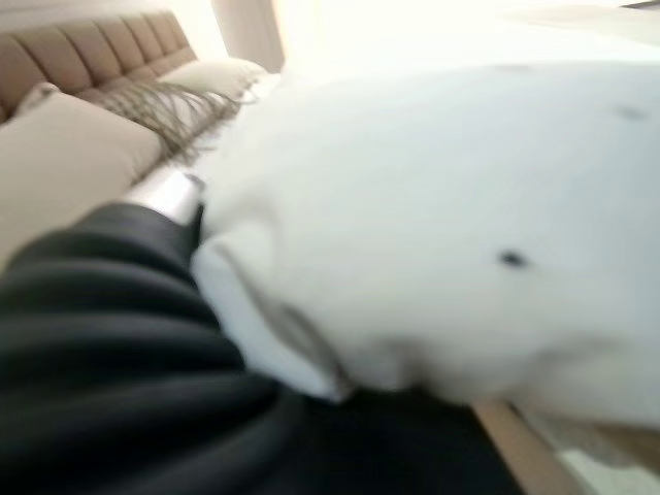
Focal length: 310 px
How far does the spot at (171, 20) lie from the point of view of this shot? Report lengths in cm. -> approximately 153.5 centimeters
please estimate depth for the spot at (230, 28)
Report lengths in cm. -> approximately 224.0 centimeters
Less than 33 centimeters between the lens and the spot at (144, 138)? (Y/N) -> N
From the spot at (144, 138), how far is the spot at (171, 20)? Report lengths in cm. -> approximately 114.1 centimeters
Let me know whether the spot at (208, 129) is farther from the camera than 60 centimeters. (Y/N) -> Y
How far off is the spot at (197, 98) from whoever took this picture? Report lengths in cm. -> approximately 99.8 centimeters
